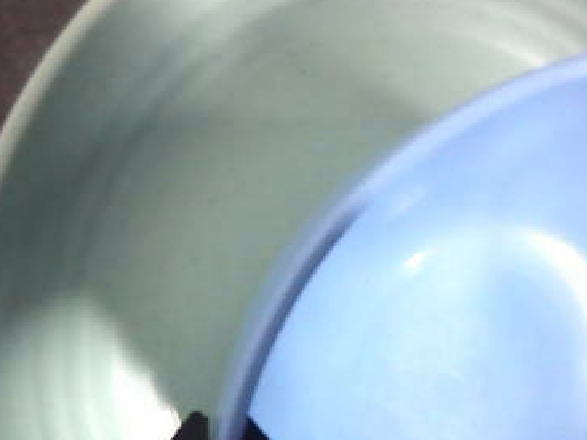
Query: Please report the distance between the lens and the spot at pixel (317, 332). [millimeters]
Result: 139 millimeters
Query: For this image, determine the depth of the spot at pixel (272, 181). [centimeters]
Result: 16 centimeters
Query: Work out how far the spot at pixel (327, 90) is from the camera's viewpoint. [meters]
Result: 0.16 meters
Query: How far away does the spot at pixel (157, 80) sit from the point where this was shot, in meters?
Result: 0.15 meters
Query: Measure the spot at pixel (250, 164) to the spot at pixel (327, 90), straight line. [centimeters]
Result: 2 centimeters
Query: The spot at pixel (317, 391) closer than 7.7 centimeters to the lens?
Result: No
